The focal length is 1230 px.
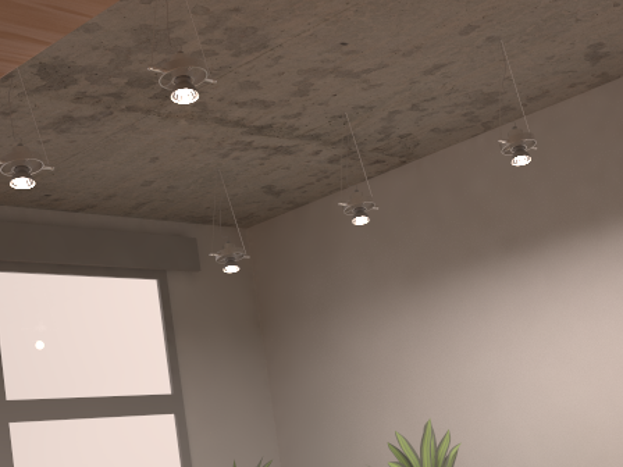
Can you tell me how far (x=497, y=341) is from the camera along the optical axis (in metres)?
5.55

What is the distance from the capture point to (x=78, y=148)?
5.17 metres

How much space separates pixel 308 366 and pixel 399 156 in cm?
127

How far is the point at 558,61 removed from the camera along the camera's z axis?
490cm

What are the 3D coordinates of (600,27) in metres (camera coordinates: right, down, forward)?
(1.08, -0.77, 4.59)

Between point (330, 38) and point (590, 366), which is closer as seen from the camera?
point (330, 38)

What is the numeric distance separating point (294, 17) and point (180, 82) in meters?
0.89

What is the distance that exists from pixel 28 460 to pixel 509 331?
7.32 feet

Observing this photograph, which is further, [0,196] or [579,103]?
[0,196]

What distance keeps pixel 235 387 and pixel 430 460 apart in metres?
1.80

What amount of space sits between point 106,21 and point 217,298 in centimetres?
273

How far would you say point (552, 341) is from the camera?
533 cm

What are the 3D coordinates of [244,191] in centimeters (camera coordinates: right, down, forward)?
(-32, -20, 611)

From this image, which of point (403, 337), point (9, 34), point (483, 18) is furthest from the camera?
point (403, 337)

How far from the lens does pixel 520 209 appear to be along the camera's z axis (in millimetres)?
5509

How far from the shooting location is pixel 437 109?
17.3 ft

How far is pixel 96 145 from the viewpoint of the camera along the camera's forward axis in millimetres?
5166

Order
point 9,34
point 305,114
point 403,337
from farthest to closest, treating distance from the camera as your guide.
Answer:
point 403,337 → point 305,114 → point 9,34

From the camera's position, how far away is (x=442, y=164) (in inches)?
231

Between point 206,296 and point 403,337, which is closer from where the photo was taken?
point 403,337

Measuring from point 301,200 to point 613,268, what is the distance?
1.88 m

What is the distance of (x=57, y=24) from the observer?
83.6 inches

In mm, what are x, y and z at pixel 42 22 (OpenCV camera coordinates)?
(-439, -342, 2112)
